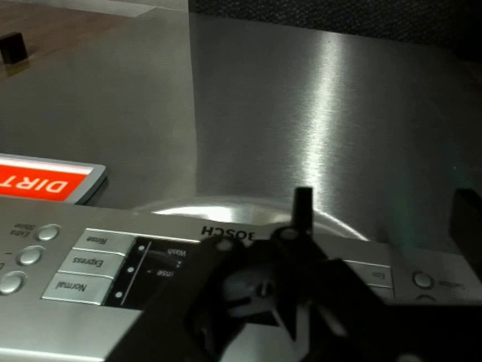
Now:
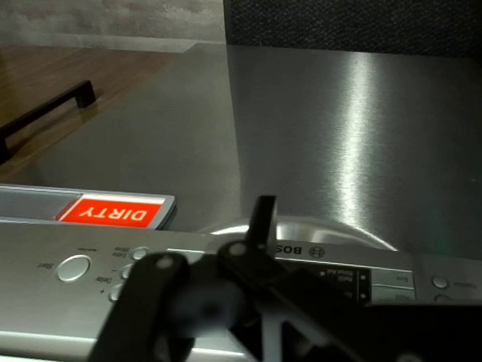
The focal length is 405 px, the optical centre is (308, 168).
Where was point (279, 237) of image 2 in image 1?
[232, 220]
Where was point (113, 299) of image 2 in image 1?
[4, 291]
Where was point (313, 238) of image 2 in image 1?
[273, 223]
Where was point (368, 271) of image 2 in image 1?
hidden
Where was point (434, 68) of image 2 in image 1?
[410, 54]
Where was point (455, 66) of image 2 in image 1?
[431, 54]
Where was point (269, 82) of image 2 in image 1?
[233, 53]
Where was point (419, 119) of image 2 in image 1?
[395, 102]
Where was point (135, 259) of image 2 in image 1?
[41, 240]
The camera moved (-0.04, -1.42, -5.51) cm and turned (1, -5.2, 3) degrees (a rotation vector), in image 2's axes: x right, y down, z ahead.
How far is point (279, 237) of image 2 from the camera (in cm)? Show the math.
In image 1: (232, 220)
Lens distortion: small
Corrected for the turn = (232, 220) rotated by (-1, 5.2, -3) degrees = (272, 229)
Shift in y = 229 - 237 = -8 px, too small to triangulate
Depth ≈ 33.9 cm
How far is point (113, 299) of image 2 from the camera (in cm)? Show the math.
In image 1: (4, 291)
Lens distortion: small
Corrected for the turn = (4, 291) rotated by (-1, 5.2, -3) degrees = (63, 305)
Shift in x = 63 - 113 = -50 px
Pixels from centre = 63 - 308 = -245 px
Depth = (focal length · move right - pixels from centre · move ahead) / shift = (405 · (-0.04) - (-245) · (-5.51)) / (-50) = (-16.2 - 1349.95) / (-50) = -1366.15 / (-50) = 27.3 cm
